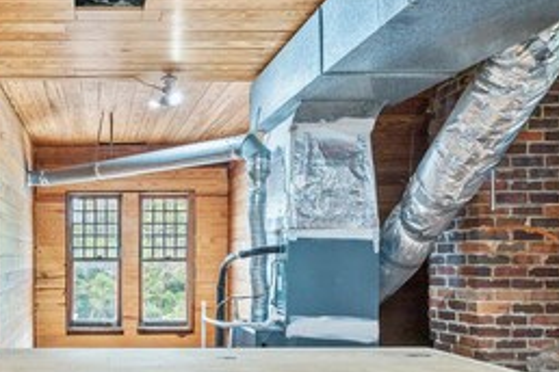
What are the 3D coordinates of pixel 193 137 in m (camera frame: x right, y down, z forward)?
(-0.84, -0.45, 5.90)

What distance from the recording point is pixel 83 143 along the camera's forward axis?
5911mm

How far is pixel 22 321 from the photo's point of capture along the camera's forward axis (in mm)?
4595

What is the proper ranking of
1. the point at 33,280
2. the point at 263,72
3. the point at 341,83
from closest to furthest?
the point at 341,83
the point at 263,72
the point at 33,280

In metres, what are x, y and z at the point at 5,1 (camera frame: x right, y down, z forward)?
(-1.10, -0.74, 2.42)

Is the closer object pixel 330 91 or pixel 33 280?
pixel 330 91

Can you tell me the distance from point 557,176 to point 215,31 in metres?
2.06

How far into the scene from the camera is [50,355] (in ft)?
6.08

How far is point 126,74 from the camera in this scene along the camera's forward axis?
350 cm

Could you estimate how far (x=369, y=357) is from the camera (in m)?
2.06

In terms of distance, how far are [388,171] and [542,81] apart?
1.60 m

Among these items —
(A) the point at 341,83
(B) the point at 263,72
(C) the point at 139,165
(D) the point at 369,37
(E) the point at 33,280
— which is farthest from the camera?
(E) the point at 33,280

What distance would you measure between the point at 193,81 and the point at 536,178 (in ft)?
6.34

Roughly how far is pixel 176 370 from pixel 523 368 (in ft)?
8.26

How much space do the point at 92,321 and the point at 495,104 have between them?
4586 millimetres

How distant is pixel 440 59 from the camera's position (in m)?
2.57

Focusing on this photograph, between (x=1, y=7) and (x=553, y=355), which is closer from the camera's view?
(x=1, y=7)

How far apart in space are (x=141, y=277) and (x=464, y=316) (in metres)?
3.54

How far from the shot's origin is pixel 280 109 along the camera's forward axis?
329cm

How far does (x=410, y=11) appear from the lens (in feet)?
6.90

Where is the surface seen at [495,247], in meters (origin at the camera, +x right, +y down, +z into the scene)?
(1.12, 0.36, 3.69)

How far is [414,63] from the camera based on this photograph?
2.61 metres

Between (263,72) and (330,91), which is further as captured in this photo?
(263,72)
